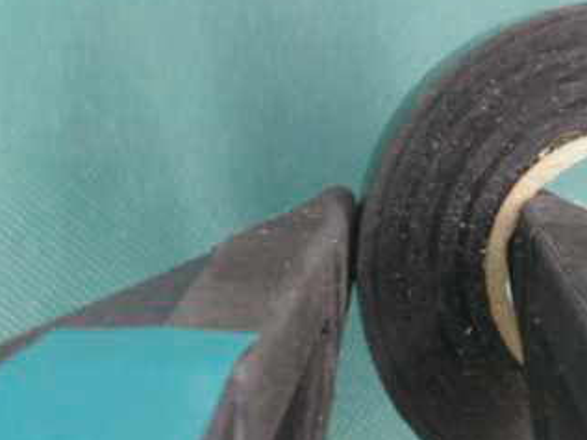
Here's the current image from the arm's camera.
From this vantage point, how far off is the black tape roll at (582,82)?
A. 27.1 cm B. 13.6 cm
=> B
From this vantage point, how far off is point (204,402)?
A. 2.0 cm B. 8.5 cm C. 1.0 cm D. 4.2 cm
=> B
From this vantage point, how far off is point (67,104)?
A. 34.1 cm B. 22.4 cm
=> B
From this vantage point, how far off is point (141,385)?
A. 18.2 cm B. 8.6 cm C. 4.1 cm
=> B
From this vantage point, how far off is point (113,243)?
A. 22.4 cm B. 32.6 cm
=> A
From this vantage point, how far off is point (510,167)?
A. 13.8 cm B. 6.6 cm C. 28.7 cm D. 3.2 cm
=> A
